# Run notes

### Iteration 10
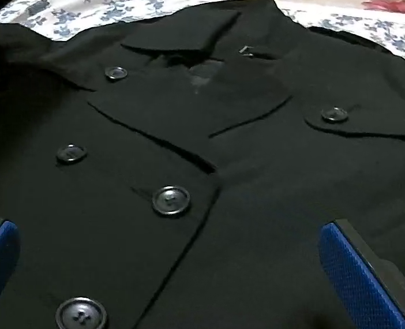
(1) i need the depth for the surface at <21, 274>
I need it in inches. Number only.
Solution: 5.4
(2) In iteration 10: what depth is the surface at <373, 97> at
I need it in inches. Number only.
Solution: 9.2
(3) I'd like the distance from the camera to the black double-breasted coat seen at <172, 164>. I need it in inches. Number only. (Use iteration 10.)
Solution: 7.6

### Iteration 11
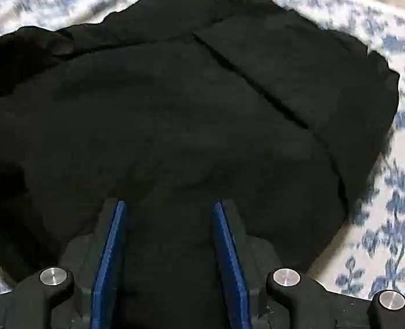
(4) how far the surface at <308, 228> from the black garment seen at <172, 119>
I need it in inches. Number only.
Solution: 3.0
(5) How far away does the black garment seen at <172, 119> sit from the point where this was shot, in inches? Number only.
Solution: 6.4
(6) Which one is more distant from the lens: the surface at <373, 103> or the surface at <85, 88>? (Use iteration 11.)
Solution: surface at <373, 103>
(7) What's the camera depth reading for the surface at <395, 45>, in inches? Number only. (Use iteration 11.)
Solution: 16.2

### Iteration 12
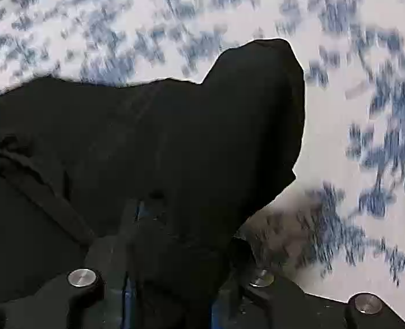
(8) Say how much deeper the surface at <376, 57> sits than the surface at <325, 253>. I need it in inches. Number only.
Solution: 2.1
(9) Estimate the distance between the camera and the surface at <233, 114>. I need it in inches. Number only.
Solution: 4.1
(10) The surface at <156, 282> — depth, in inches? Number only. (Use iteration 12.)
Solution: 3.5
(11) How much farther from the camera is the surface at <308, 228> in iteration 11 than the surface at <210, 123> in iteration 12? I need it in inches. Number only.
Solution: 1.9
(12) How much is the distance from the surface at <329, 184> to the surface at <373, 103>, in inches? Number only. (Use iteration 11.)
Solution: 3.4
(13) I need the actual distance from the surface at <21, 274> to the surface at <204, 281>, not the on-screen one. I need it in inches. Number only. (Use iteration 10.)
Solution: 3.0
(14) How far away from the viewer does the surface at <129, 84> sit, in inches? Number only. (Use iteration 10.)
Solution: 10.1
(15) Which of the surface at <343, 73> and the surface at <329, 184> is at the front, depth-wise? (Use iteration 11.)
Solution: surface at <329, 184>
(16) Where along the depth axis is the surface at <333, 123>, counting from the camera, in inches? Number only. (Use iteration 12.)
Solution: 6.9
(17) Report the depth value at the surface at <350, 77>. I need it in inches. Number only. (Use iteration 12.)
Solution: 7.5
